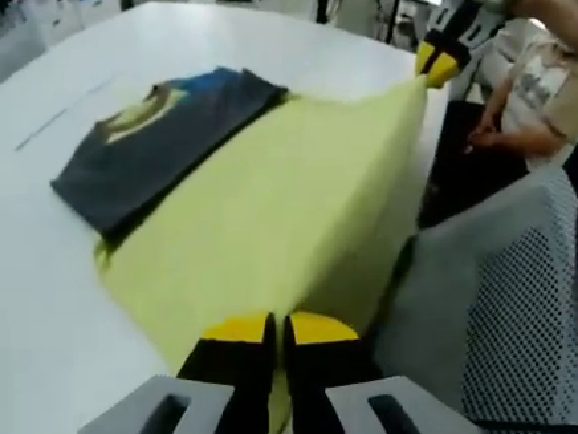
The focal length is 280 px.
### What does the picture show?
Two grippers with yellow and black fingers hold a yellow-green cloth at the edge of a white table, with a dark grey garment lying on it.

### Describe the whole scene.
A yellow-green cloth, which looks like a shirt, is spread on a white table with its near edge held by a gripper in the foreground and another at the upper right. A dark grey garment lies across its far end, with a bit of blue fabric behind it. On the right there is a grey mesh chair, and a person is seated beyond it.

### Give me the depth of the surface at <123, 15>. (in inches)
28.0 inches

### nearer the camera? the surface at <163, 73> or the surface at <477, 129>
the surface at <163, 73>

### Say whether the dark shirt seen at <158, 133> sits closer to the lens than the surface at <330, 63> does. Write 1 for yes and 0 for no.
1

